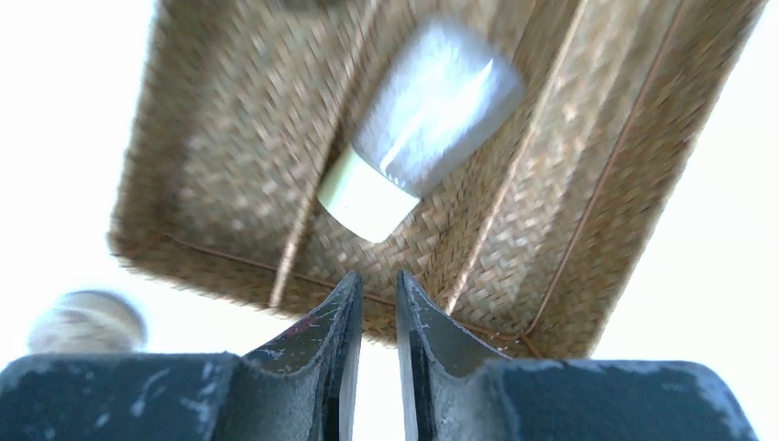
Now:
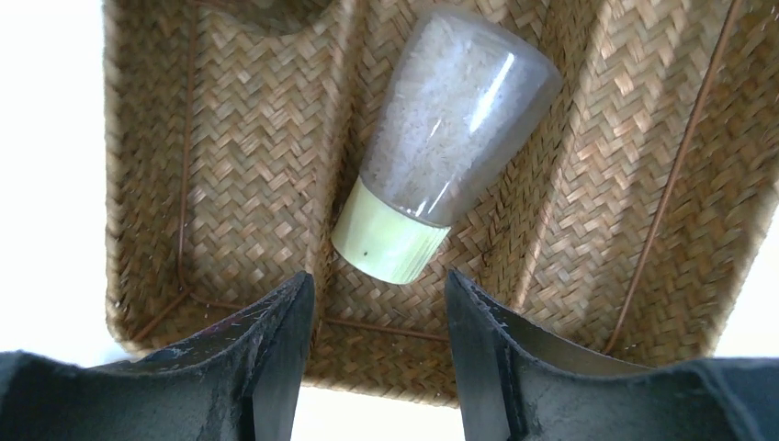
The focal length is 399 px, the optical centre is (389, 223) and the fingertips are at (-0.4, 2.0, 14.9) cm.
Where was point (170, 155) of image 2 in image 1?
[179, 101]
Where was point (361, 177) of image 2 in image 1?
[352, 148]
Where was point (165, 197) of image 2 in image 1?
[166, 137]
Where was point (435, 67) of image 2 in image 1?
[427, 67]
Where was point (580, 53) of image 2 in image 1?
[541, 76]
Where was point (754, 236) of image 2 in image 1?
[644, 237]
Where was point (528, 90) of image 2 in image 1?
[497, 96]
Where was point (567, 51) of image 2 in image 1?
[531, 73]
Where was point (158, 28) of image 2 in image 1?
out of view
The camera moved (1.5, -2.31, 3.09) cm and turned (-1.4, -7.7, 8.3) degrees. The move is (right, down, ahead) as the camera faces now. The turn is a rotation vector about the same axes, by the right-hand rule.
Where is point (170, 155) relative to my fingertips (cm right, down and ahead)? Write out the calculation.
In image 1: (179, 101)
Lens distortion: small
With the camera's turn undone = (179, 101) rotated by (1.4, 7.7, -8.3) degrees = (227, 124)
Disparity in x = 227 - 170 = 57 px
Pixels from centre = 227 - 389 = -162 px
Depth = (focal length · move right - pixels from centre · move ahead) / disparity = (399 · 1.5 - (-162) · 3.09) / 57 = (598.5 - (-500.58)) / 57 = 1099.08 / 57 = 19.3 cm
Right of the camera = (x - centre x) · depth / focal length = (170 - 389) · 19.3 / 399 = -10.6 cm
Down from the camera = (y - centre y) · depth / focal length = (155 - 223) · 19.3 / 399 = -3.3 cm
From the fingertips = (right, down, depth) - fingertips = (-10.6, -3.3, 19.3) - (-0.4, 2.0, 14.9) = (-10.2, -5.3, 4.4) cm
Would the fingertips close on that exact spot? no
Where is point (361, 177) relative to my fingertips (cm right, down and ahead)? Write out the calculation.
In image 1: (352, 148)
Lens distortion: small
With the camera's turn undone = (352, 148) rotated by (1.4, 7.7, -8.3) degrees = (394, 141)
Disparity in y = 141 - 177 = -36 px
Pixels from centre = 141 - 223 = -82 px
Depth = (focal length · move down - pixels from centre · move ahead) / disparity = (399 · (-2.31) - (-82) · 3.09) / (-36) = (-921.69 - (-253.38)) / (-36) = -668.31 / (-36) = 18.6 cm
Right of the camera = (x - centre x) · depth / focal length = (361 - 389) · 18.6 / 399 = -1.3 cm
Down from the camera = (y - centre y) · depth / focal length = (177 - 223) · 18.6 / 399 = -2.1 cm
From the fingertips = (right, down, depth) - fingertips = (-1.3, -2.1, 18.6) - (-0.4, 2.0, 14.9) = (-0.9, -4.1, 3.7) cm
Would the fingertips close on that exact spot? no
